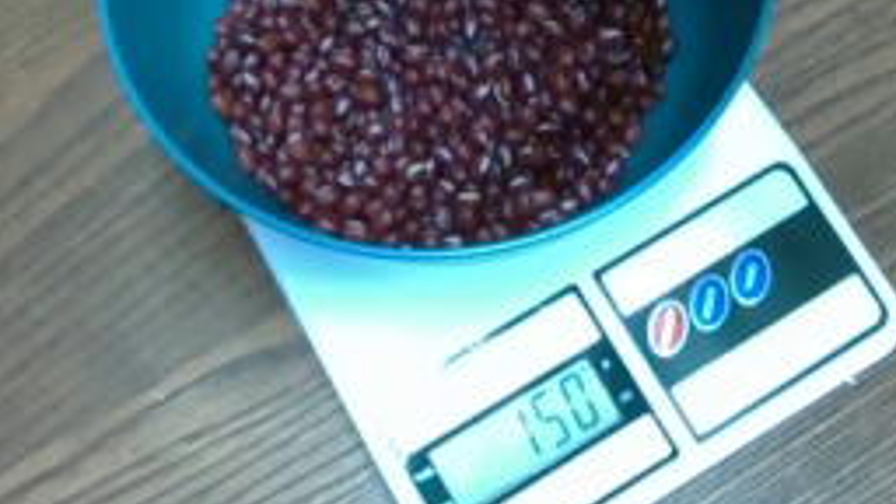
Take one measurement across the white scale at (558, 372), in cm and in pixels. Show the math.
Real size ≈ 15.1 cm
Edge pixels: (359, 422), (808, 165)
Apparent size = √((808 − 359)² + (422 − 165)²) = 517 px
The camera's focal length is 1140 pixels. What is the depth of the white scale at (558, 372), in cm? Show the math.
Distance from the camera = focal length × real size / apparent size = 1140 × 15.1 / 517 = 33.3 cm
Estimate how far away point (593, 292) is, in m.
0.33
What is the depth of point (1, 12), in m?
0.40
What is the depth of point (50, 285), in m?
0.36
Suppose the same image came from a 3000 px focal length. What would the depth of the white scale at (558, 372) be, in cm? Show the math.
Distance from the camera = focal length × real size / apparent size = 3000 × 15.1 / 517 = 87.6 cm
